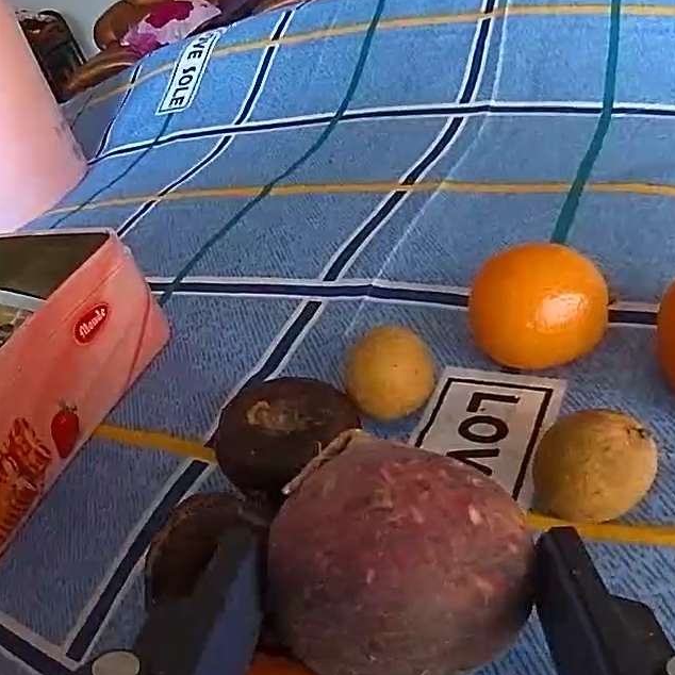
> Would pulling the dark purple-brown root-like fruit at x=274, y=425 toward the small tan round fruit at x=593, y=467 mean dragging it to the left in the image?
no
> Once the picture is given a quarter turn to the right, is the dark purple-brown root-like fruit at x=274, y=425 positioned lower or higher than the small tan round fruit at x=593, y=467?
higher
